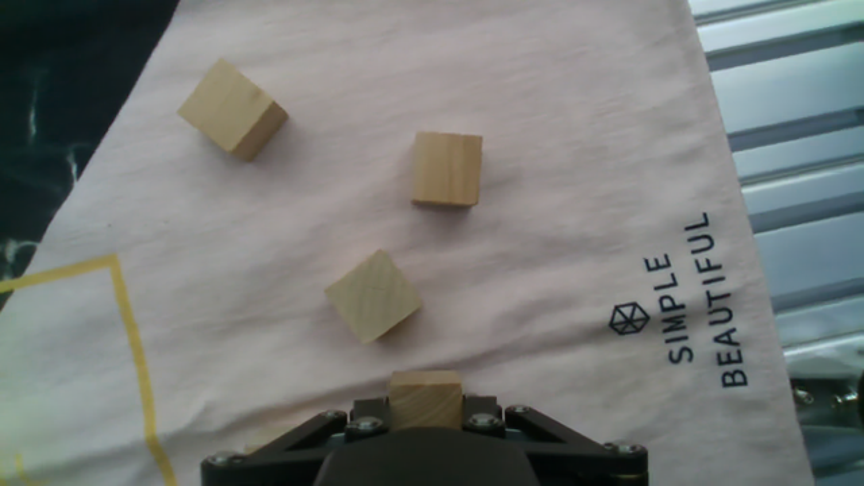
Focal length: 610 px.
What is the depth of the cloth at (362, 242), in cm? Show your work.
True span: about 33.1 cm
Endpoints: (43, 242), (753, 242)
Apparent span = 753 - 43 = 710 px
Distance = focal length * true span / apparent span = 610 * 33.1 / 710 = 28.4 cm
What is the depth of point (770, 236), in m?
0.293
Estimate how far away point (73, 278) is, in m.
0.287
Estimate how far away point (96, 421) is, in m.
0.286
